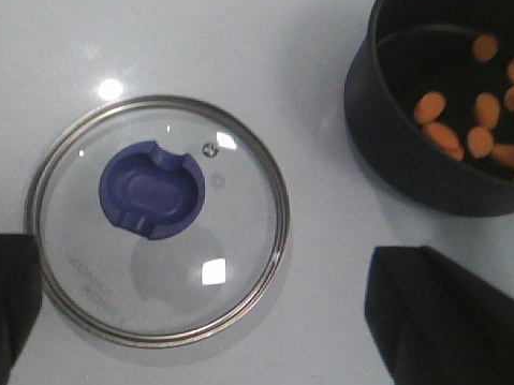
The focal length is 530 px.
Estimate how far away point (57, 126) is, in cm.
37.4
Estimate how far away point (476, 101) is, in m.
0.38
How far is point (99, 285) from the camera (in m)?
0.34
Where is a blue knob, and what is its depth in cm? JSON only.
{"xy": [151, 188], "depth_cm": 30.7}
